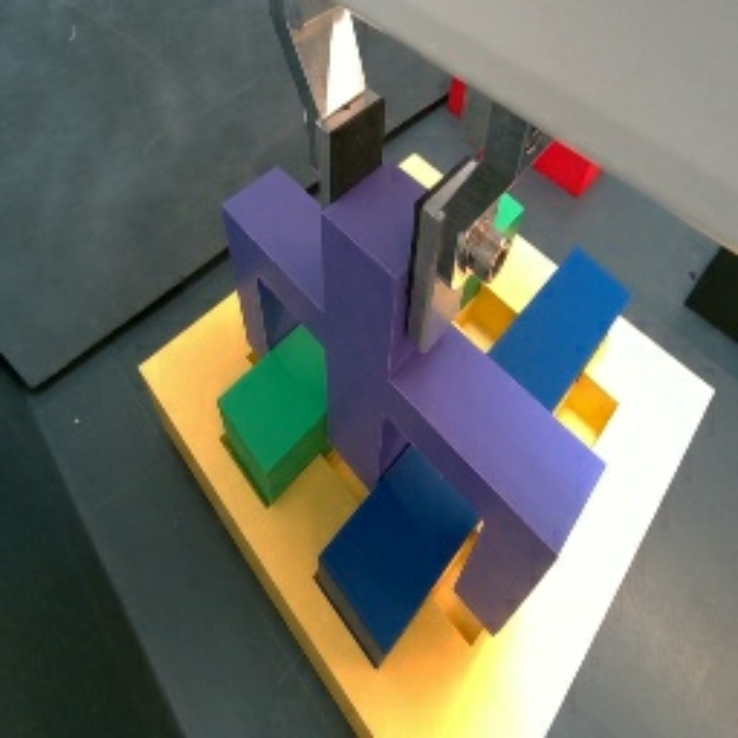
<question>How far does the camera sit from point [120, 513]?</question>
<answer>Seen from the camera, point [120, 513] lies at a depth of 26.1 cm.</answer>
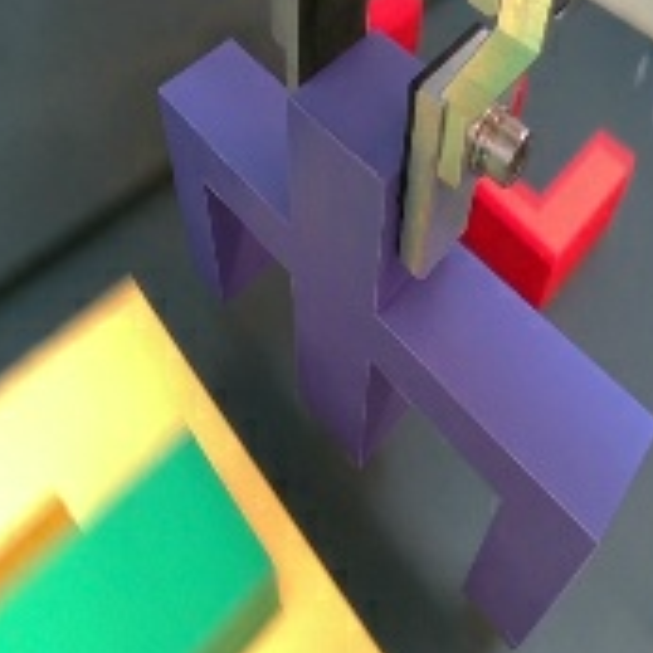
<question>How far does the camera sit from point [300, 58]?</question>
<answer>Seen from the camera, point [300, 58] lies at a depth of 13.9 cm.</answer>
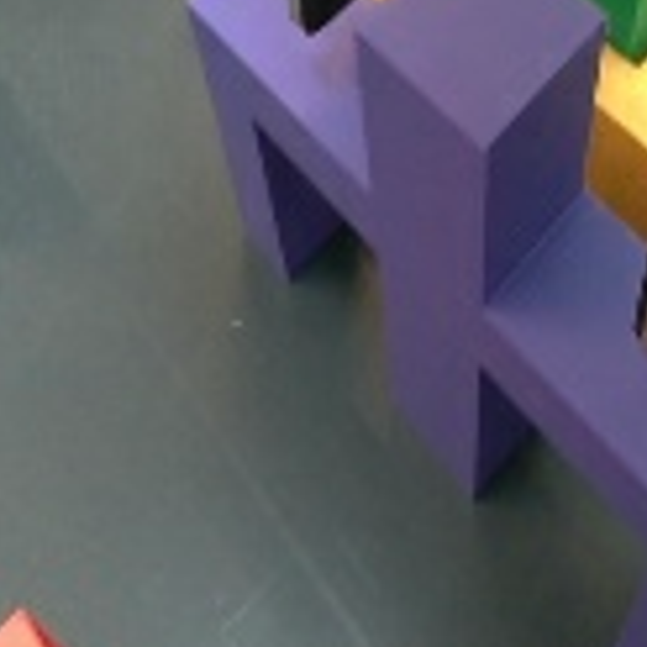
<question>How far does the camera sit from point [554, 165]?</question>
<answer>Seen from the camera, point [554, 165] lies at a depth of 14.2 cm.</answer>
